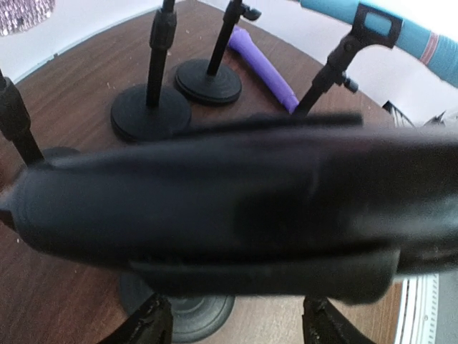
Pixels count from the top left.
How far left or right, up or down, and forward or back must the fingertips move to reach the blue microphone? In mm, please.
That's 169 millimeters right, 138 millimeters up and 127 millimeters forward.
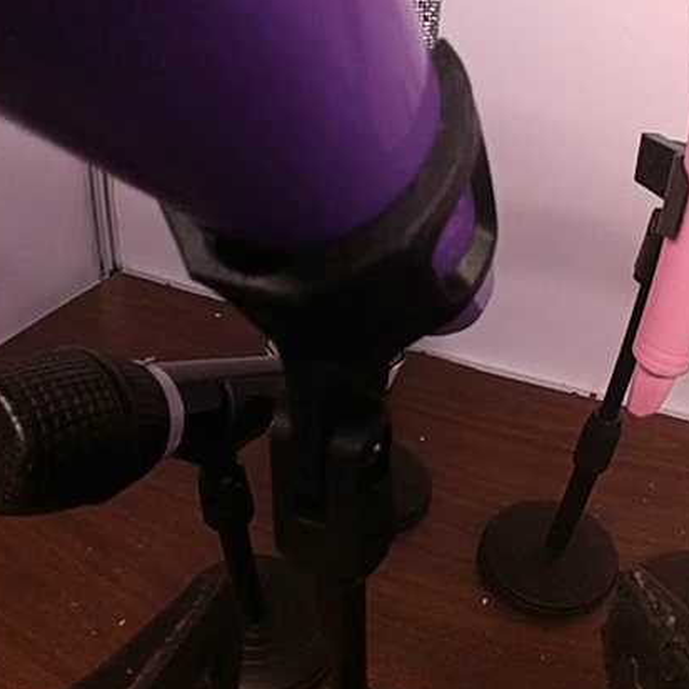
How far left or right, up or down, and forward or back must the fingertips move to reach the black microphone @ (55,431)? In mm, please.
That's 84 millimeters left, 15 millimeters up and 27 millimeters forward.
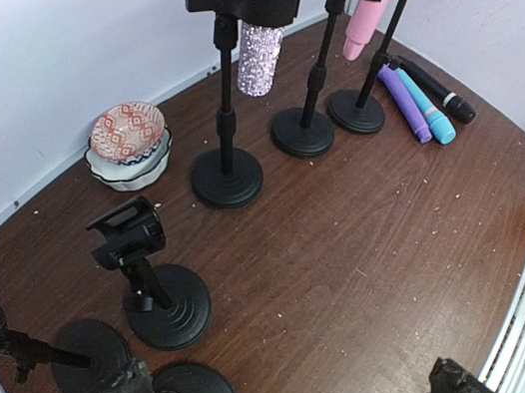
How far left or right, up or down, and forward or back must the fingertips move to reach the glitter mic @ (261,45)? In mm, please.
That's 28 millimeters left, 107 millimeters up and 245 millimeters forward.
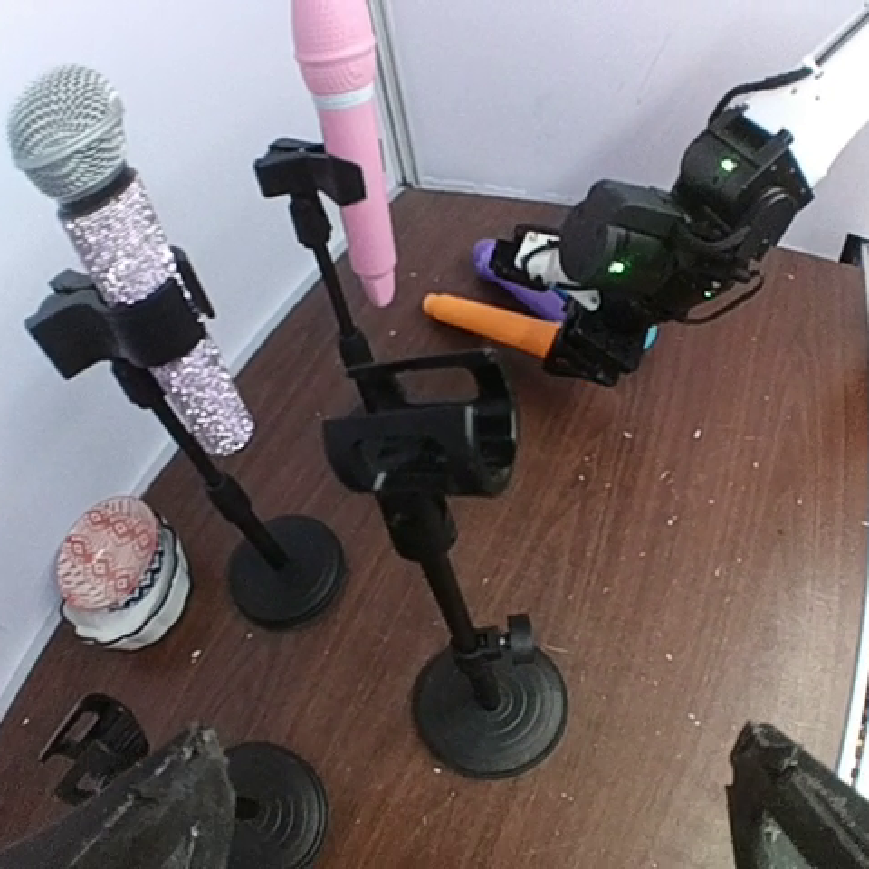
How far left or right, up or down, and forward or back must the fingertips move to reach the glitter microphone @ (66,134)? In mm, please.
That's 156 millimeters left, 124 millimeters up and 142 millimeters forward.
